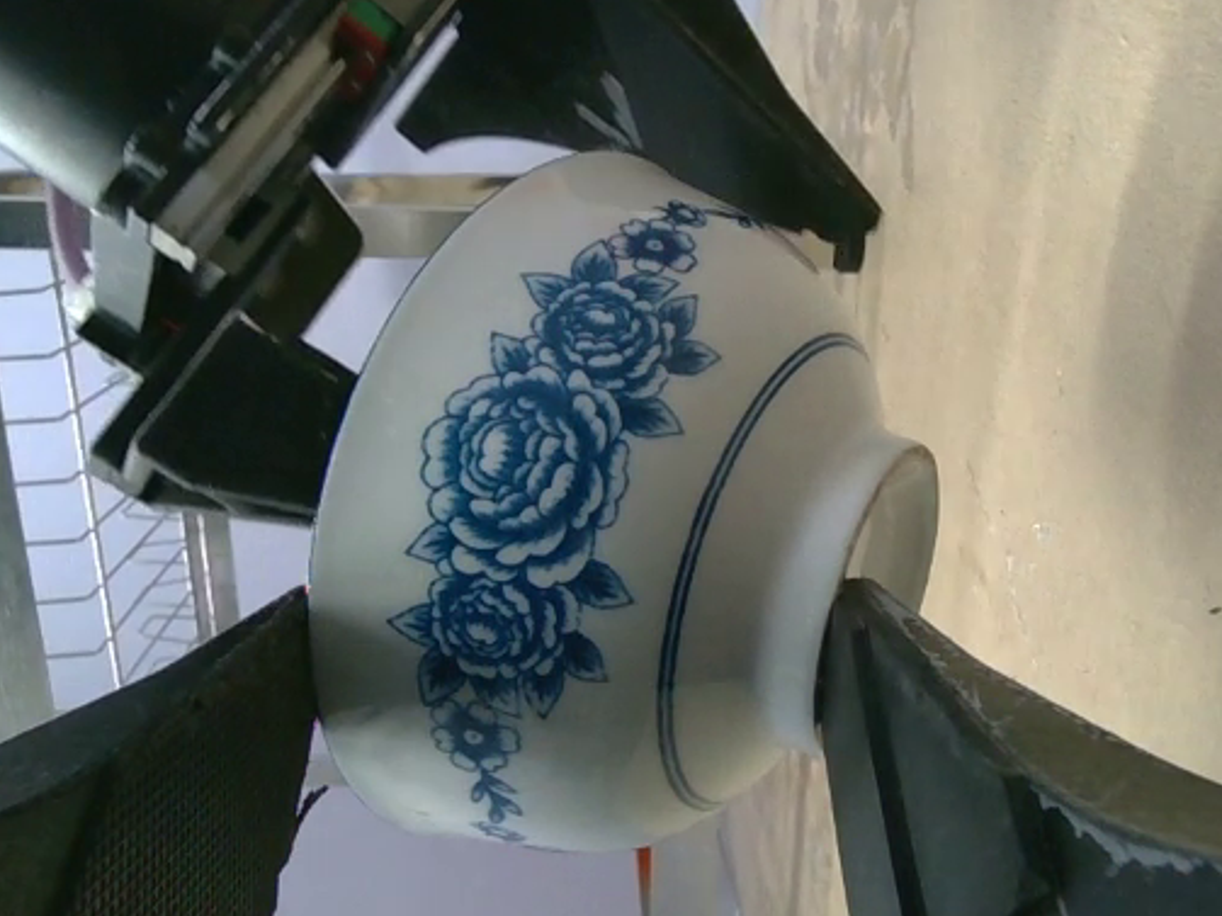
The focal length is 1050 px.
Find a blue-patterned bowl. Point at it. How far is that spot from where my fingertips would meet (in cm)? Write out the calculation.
Where the fingertips would meet: at (589, 597), depth ≈ 14.8 cm
Blue-patterned bowl: at (618, 460), depth ≈ 12.8 cm
Ahead = object depth - fingertip depth = 12.8 - 14.8 = -2.0 cm
Right of the fingertips ≈ 0.5 cm
Down from the fingertips ≈ -2.0 cm
Straight-line distance = √(ahead² + right² + down²) = √((-2.0)² + 0.5² + (-2.0)²) = 2.9 cm
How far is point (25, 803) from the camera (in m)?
0.07
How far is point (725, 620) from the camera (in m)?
0.13
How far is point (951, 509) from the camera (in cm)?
31.4
